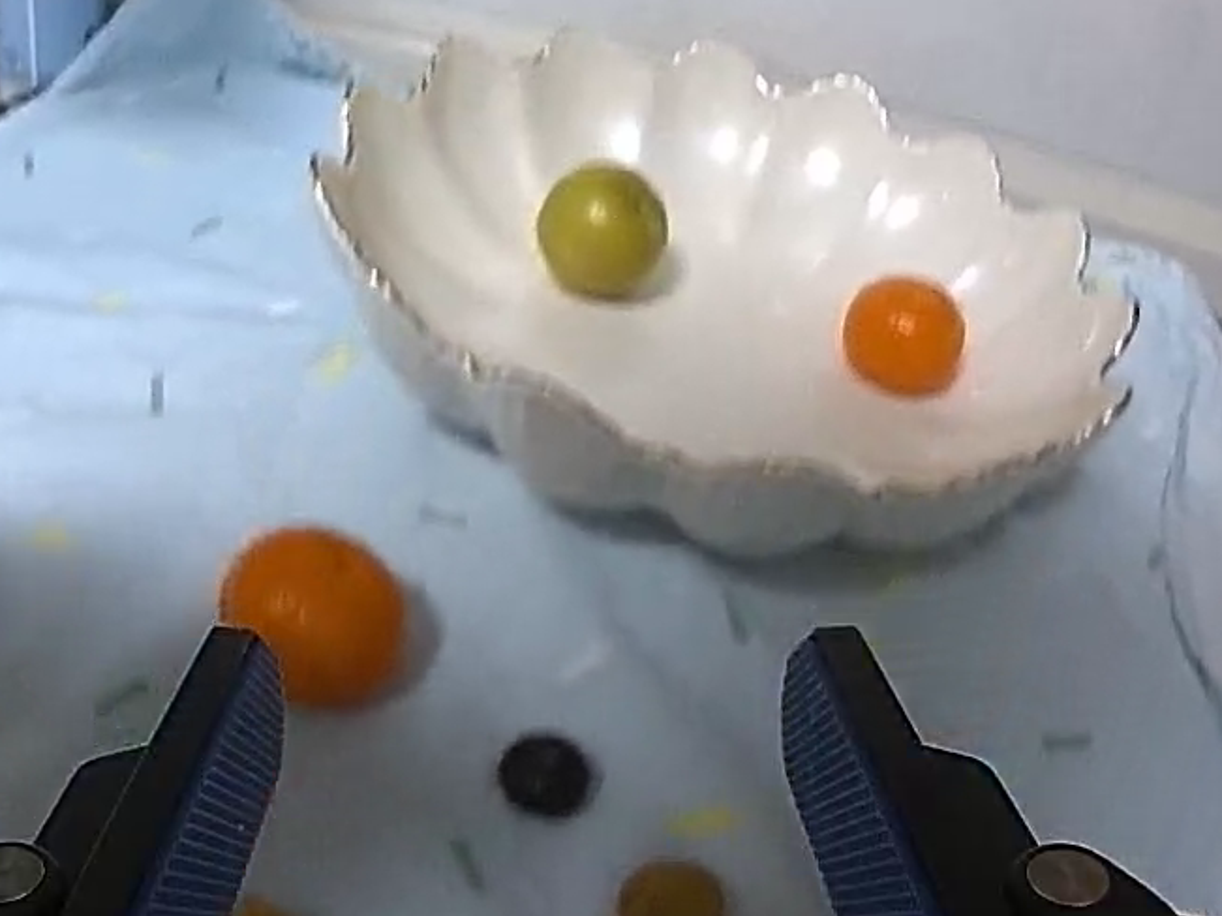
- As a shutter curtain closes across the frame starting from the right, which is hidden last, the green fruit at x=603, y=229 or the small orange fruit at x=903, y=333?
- The green fruit
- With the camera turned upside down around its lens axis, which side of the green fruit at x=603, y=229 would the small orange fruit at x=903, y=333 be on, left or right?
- Left
